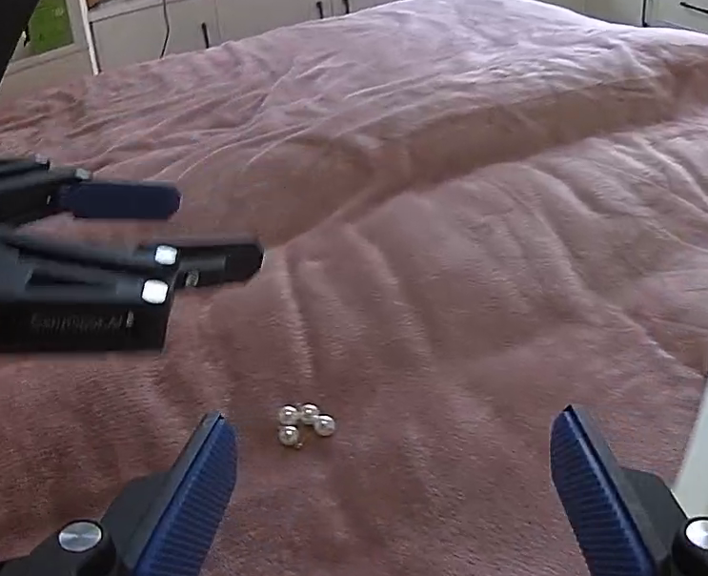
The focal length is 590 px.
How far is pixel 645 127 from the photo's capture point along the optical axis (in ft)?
1.859

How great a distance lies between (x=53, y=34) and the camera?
106.1 centimetres

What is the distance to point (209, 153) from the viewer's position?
0.558 metres

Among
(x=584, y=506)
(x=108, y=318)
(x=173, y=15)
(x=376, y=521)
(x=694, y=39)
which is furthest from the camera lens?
(x=173, y=15)

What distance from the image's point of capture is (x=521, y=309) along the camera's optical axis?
1.229ft

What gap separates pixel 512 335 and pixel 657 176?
241 millimetres

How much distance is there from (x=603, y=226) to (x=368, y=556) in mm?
304

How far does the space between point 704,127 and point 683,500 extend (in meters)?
0.532

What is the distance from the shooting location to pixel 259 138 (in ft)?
1.882

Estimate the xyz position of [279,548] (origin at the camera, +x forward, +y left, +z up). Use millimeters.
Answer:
(273, 39, -131)

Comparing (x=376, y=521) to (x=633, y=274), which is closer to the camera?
(x=376, y=521)

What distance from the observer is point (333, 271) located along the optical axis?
415mm

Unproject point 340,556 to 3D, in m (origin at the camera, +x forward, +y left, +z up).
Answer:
(0.269, 0.008, -0.133)

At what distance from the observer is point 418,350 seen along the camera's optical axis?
0.357 m

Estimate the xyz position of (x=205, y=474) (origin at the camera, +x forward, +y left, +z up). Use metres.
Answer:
(0.104, 0.028, -0.035)

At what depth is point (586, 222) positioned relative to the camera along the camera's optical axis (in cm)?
42.9

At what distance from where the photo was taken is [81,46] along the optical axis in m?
1.087

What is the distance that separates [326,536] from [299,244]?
239 mm

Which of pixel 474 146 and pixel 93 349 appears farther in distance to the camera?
pixel 474 146

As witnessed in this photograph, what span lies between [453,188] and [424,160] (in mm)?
48

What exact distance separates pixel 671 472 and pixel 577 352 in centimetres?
10.0

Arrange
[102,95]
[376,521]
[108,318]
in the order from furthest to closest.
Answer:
[102,95]
[376,521]
[108,318]

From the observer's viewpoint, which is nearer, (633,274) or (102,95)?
(633,274)
